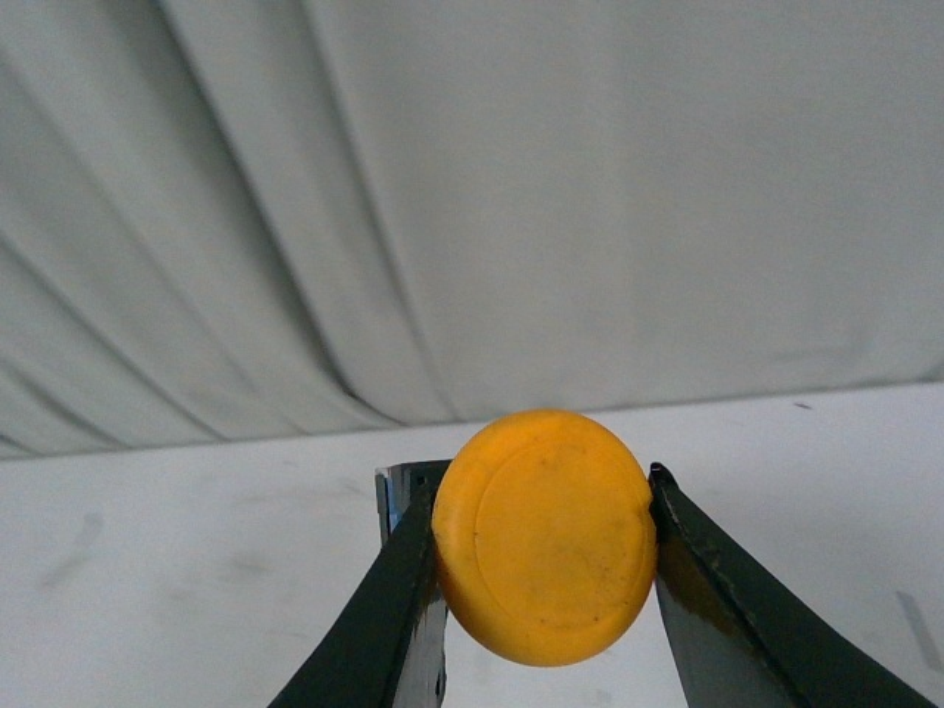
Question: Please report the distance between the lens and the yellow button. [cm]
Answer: 8.6

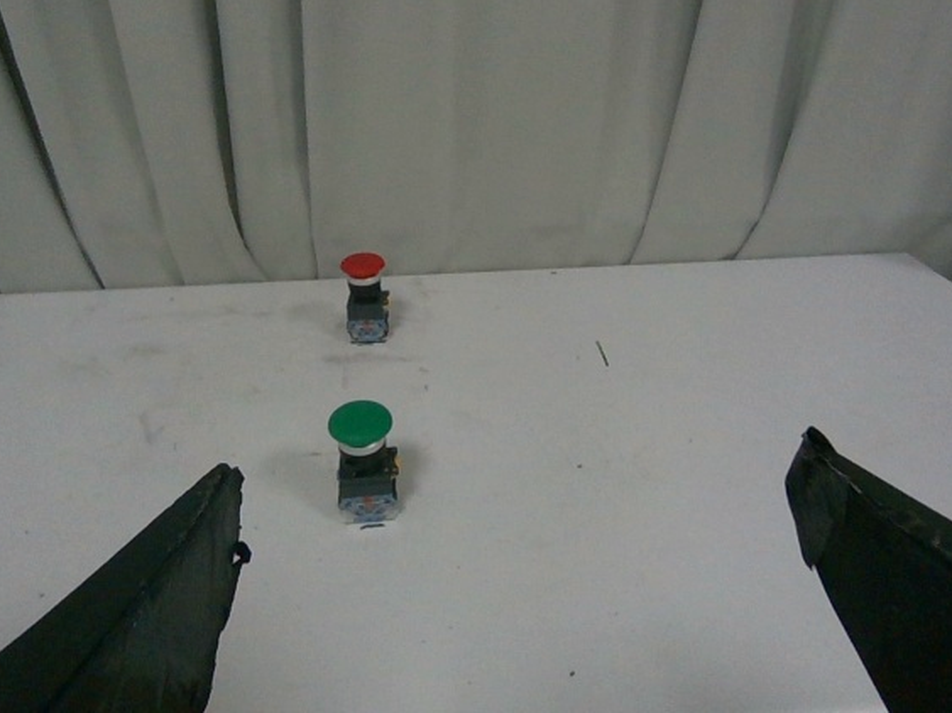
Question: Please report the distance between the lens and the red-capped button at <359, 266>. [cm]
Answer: 57.7

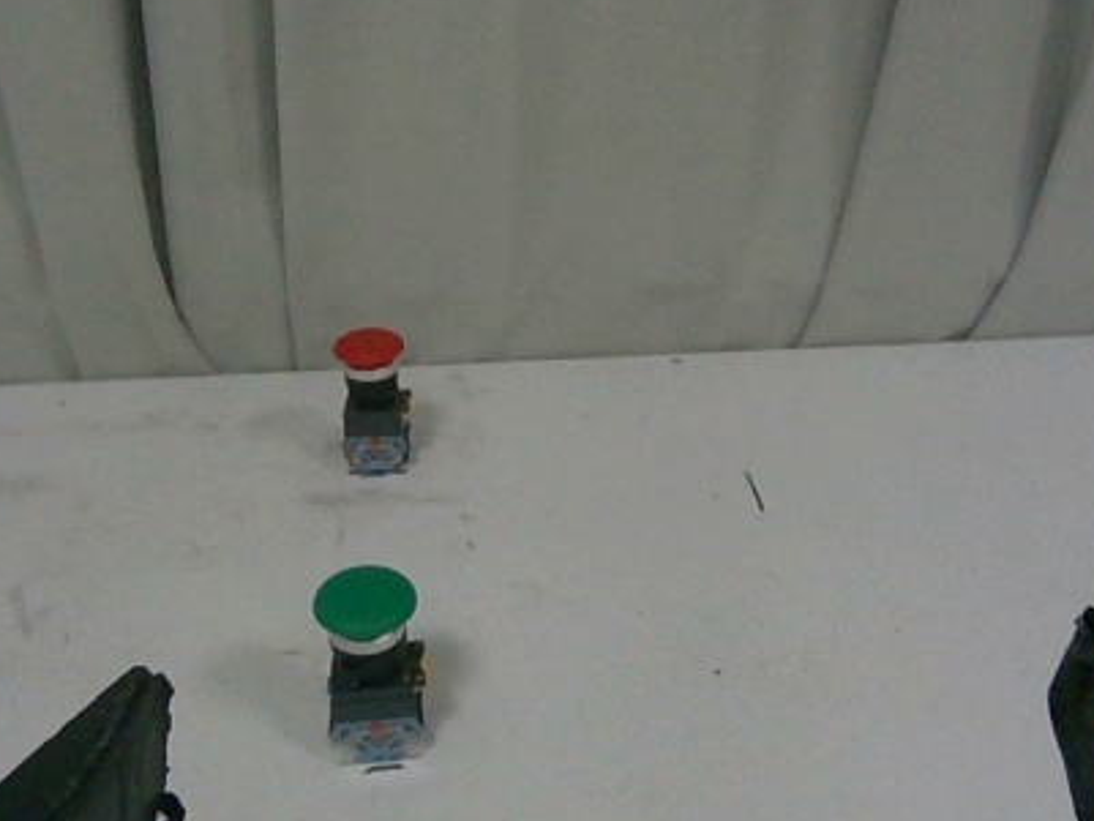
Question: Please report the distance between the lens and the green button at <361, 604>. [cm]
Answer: 40.3

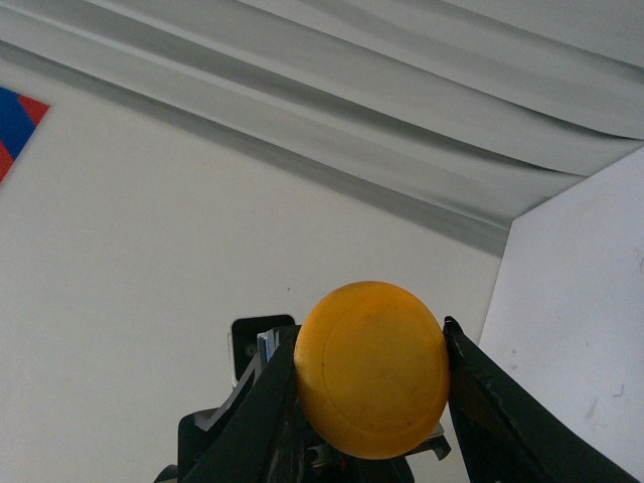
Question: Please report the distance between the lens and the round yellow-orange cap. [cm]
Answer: 8.5

